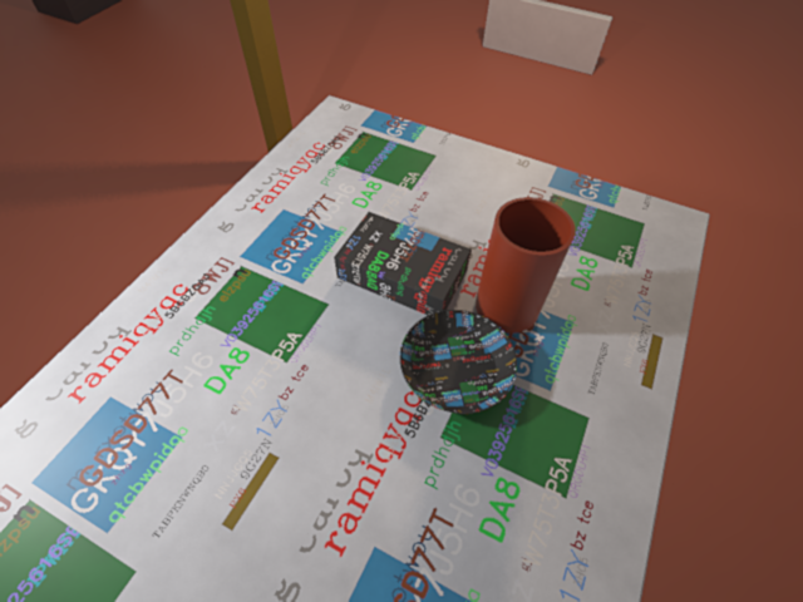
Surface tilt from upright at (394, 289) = 1 deg
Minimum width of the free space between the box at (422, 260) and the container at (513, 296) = 1in
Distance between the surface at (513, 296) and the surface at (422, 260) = 5in
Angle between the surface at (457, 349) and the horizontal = 0 deg
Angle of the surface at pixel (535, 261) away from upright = 1 deg
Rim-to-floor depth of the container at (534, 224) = 5in
